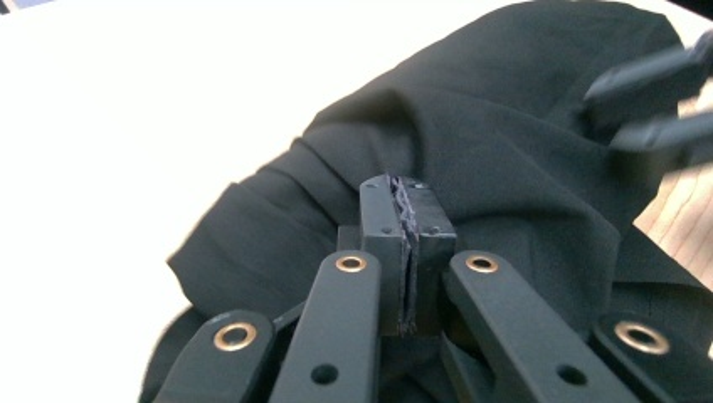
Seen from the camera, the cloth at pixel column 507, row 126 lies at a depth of 6.0in.
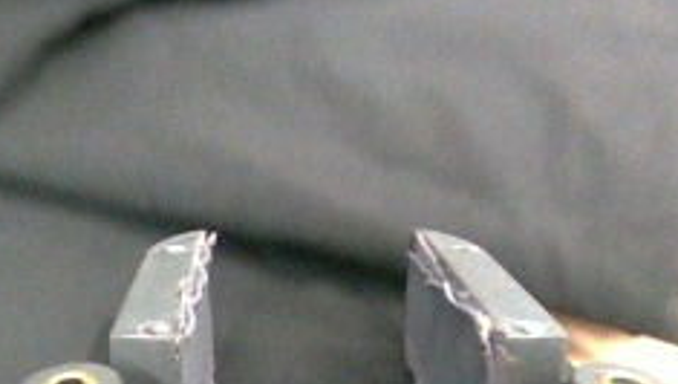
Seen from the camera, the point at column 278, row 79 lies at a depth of 6.2in.
